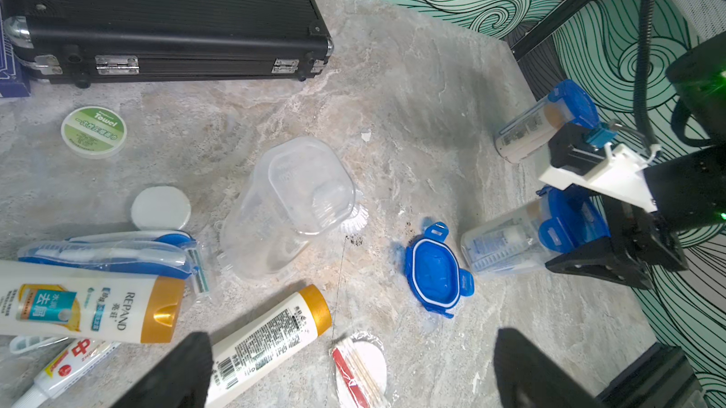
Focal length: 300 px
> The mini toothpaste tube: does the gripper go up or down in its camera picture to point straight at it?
Down
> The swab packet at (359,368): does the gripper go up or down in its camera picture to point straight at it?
Down
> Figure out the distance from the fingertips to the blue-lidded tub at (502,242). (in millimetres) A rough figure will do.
346 millimetres
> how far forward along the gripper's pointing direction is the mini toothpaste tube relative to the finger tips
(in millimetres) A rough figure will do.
64 millimetres
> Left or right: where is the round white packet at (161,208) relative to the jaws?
Left
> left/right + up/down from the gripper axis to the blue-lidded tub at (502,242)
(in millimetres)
Right: 189 millimetres, then down: 164 millimetres
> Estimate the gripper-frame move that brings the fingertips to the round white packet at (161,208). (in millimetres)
Left: 173 millimetres, then down: 68 millimetres, then forward: 170 millimetres
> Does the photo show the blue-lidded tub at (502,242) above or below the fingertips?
Above
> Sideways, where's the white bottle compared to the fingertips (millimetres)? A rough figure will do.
Left: 218 millimetres
